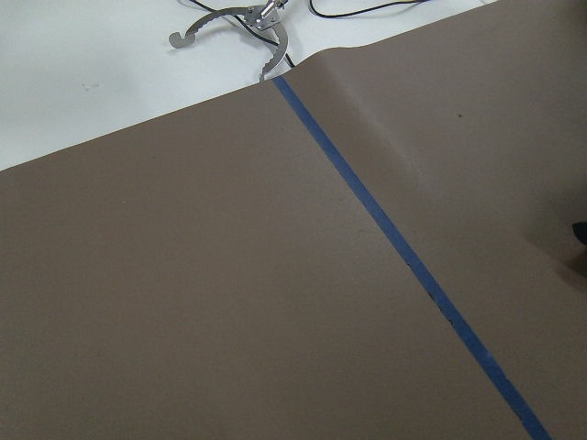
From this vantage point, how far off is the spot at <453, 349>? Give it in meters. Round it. 0.27 meters
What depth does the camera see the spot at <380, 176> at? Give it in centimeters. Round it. 34 centimeters
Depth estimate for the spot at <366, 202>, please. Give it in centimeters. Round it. 32 centimeters
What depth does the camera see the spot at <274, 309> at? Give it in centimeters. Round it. 28 centimeters
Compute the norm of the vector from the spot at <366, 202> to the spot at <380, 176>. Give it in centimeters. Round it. 3 centimeters
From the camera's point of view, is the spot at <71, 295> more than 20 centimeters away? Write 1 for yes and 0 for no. 1
